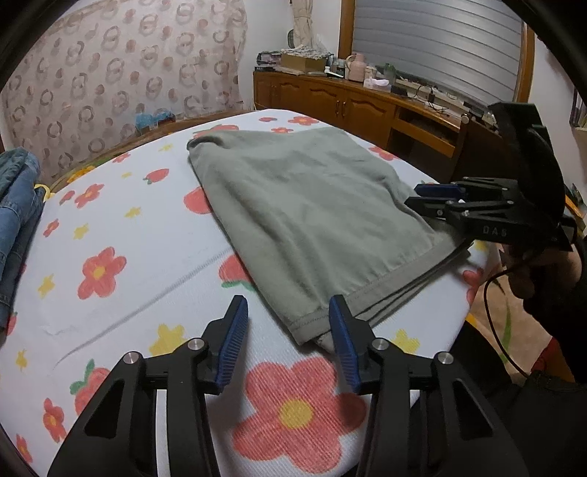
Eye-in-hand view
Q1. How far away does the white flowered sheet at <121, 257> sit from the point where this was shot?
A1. 14.9 centimetres

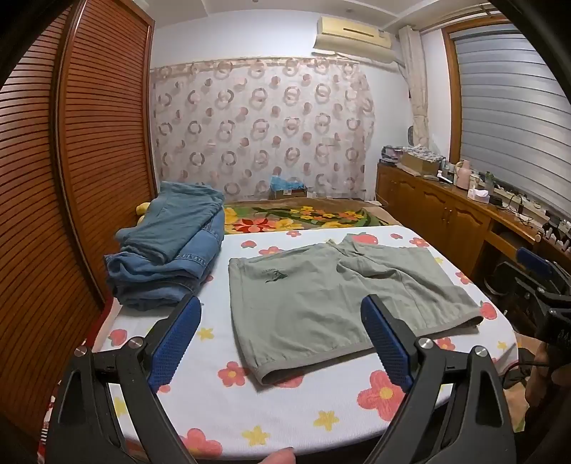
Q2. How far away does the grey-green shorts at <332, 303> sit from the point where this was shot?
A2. 30.8 centimetres

